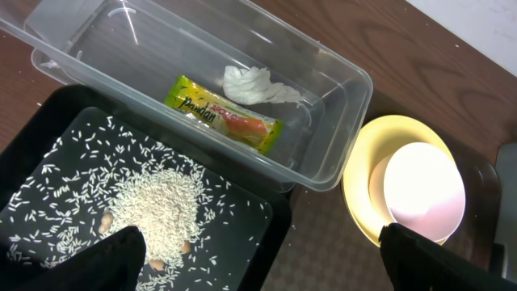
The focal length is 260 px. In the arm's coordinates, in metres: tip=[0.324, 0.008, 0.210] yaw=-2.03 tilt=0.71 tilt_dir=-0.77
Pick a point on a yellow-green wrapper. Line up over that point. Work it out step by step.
Yellow-green wrapper: at (252, 128)
Going straight down, the gripper lands at: (210, 213)
Error right in the image ≈ 0.043 m
Error up in the image ≈ 0.098 m
Image right, in the arm's axes = (cos(yaw), sin(yaw)) = (cos(-2.03), sin(-2.03)) = (-0.443, -0.896)
Image up, in the arm's axes = (-sin(yaw), cos(yaw)) = (0.896, -0.443)
Move = error right × image right + error up × image up = 0.043 × (-0.443, -0.896) + 0.098 × (0.896, -0.443) = (0.069, -0.082) m
New position = tip + move = (0.324, 0.008) + (0.069, -0.082) = (0.393, -0.074) m
Distance to move = √(0.069² + (-0.082)²) = 0.107 m
Lined up to begin with (within 0.02 m)? 0.107 ≥ 0.02, so no
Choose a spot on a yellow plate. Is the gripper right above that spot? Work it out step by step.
Yellow plate: at (393, 130)
Going straight down, the gripper lands at: (210, 213)
Error right in the image ≈ 0.247 m
Error up in the image ≈ 0.113 m
Image right, in the arm's axes = (cos(yaw), sin(yaw)) = (cos(-2.03), sin(-2.03)) = (-0.443, -0.896)
Image up, in the arm's axes = (-sin(yaw), cos(yaw)) = (0.896, -0.443)
Move = error right × image right + error up × image up = 0.247 × (-0.443, -0.896) + 0.113 × (0.896, -0.443) = (-0.008, -0.271) m
New position = tip + move = (0.324, 0.008) + (-0.008, -0.271) = (0.316, -0.263) m
Distance to move = √((-0.008)² + (-0.271)²) = 0.271 m
Lined up (within 0.02 m)? 0.271 ≥ 0.02, so no
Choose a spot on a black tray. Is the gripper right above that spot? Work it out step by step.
Black tray: at (76, 106)
Going straight down, the gripper lands at: (210, 213)
Error right in the image ≈ -0.149 m
Error up in the image ≈ 0.112 m
Image right, in the arm's axes = (cos(yaw), sin(yaw)) = (cos(-2.03), sin(-2.03)) = (-0.443, -0.896)
Image up, in the arm's axes = (-sin(yaw), cos(yaw)) = (0.896, -0.443)
Move = error right × image right + error up × image up = -0.149 × (-0.443, -0.896) + 0.112 × (0.896, -0.443) = (0.166, 0.084) m
New position = tip + move = (0.324, 0.008) + (0.166, 0.084) = (0.490, 0.092) m
Distance to move = √(0.166² + 0.084²) = 0.186 m
Lined up (within 0.02 m)? 0.186 ≥ 0.02, so no
